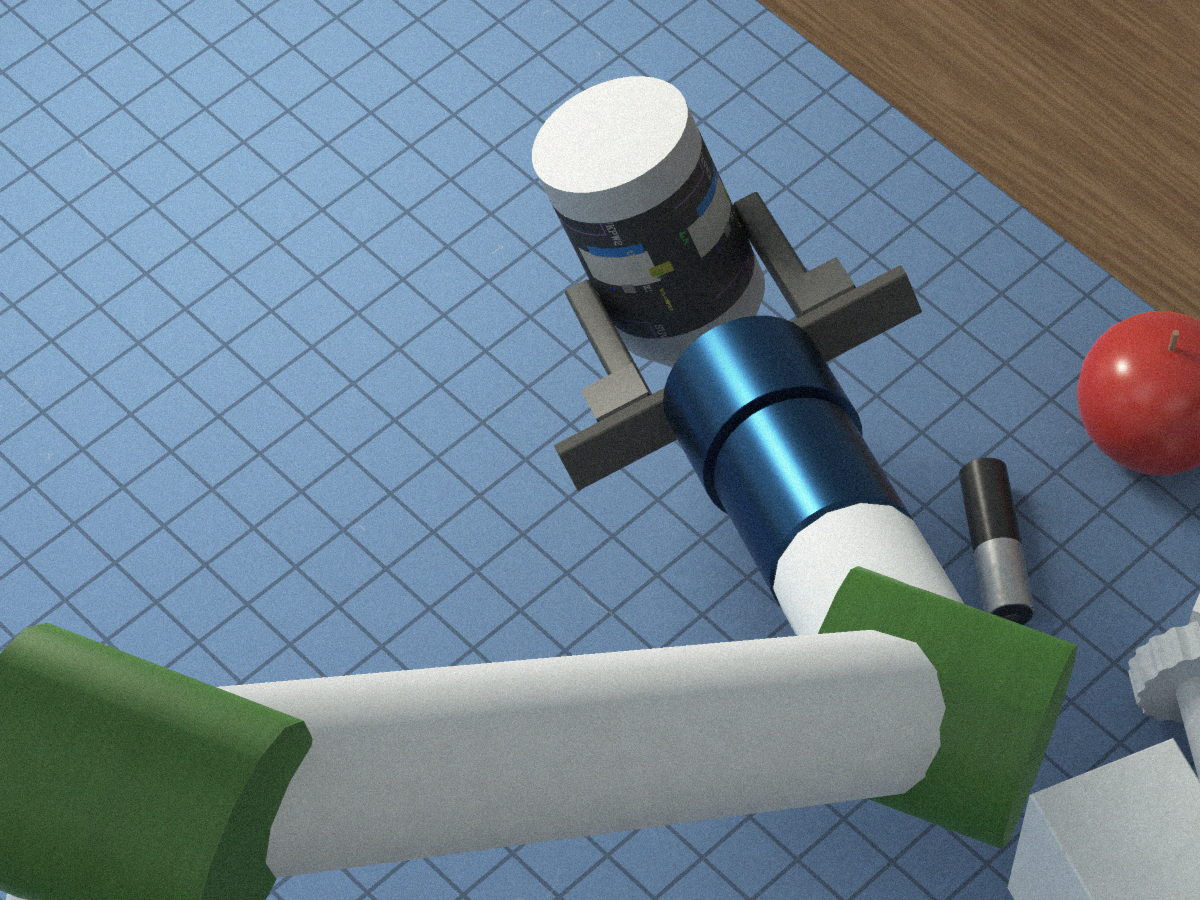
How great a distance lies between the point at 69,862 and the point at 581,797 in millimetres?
162

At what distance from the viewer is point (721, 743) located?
102.3 cm

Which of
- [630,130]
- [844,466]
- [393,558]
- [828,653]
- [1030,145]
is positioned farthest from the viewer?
[1030,145]

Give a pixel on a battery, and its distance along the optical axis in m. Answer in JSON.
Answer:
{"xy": [996, 540], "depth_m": 1.344}

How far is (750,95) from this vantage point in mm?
1485

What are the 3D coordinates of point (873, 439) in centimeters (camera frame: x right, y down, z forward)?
(10.5, -0.4, 139.0)

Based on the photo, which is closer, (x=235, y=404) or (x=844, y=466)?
(x=844, y=466)

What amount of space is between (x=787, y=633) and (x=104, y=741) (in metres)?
0.49

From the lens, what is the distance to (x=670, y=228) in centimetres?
126.2

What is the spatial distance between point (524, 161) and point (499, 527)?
0.577 ft

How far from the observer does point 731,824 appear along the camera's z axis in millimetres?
1296

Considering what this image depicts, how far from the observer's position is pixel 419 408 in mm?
1395

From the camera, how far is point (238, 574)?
1.35 metres

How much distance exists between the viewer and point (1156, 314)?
1362 millimetres

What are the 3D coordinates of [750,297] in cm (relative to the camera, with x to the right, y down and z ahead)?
(5.4, -5.5, 130.2)

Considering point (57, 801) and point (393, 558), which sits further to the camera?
point (393, 558)

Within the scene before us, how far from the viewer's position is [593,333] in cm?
127.8

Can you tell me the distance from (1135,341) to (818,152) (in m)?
0.18
